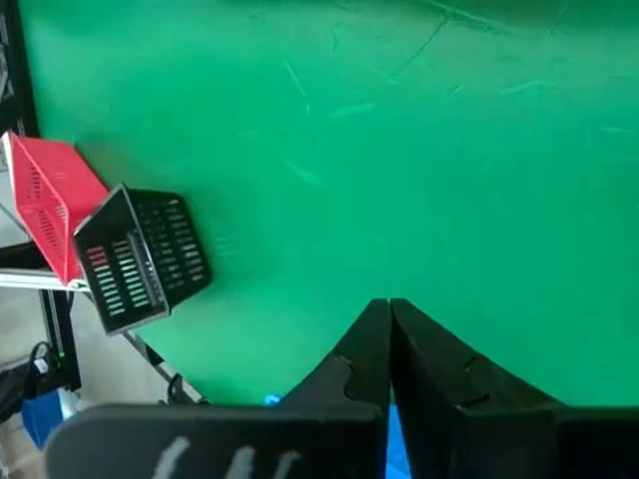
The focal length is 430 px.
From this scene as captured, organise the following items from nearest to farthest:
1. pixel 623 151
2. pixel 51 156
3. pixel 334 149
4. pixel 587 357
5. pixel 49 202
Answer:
pixel 623 151 → pixel 587 357 → pixel 334 149 → pixel 51 156 → pixel 49 202

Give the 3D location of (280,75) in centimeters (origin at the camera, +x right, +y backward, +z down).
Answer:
(-2.5, -28.1, -10.6)

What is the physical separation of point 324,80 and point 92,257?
310mm

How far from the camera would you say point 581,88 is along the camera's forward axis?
0.169m

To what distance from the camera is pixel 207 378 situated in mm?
452

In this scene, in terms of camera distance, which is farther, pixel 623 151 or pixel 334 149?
pixel 334 149

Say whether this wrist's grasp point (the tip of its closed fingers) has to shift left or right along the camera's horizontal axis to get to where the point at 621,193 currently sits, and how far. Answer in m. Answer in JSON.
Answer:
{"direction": "right", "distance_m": 0.105}

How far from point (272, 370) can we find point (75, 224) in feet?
0.834

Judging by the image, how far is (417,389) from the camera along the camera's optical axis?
7.7 cm

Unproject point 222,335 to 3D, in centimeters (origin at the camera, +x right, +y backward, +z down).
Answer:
(-9.0, -40.9, 9.0)

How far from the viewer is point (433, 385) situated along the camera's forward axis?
6.7 centimetres

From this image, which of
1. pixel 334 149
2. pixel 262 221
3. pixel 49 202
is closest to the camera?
pixel 334 149

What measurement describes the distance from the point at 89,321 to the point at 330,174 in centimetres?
58.7

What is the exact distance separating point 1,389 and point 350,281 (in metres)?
0.735

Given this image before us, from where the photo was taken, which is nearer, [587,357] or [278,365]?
[587,357]

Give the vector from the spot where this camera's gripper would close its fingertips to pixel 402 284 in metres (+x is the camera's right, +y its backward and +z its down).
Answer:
(0.033, -0.146, 0.007)

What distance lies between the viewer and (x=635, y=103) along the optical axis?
0.516ft

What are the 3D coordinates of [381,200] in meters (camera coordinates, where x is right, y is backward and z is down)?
(0.036, -0.250, -0.023)

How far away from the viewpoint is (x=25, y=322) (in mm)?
3550

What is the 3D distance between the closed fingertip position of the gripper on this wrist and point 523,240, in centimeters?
12.2

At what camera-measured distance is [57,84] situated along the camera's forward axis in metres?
0.536

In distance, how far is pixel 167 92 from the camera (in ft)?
1.235

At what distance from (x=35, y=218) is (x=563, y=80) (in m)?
0.593

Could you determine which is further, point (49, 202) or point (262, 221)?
point (49, 202)

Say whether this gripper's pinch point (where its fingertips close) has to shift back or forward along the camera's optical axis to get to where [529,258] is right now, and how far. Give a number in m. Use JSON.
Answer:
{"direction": "forward", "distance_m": 0.091}

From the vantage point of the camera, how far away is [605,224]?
174 mm

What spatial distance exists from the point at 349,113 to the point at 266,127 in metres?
0.074
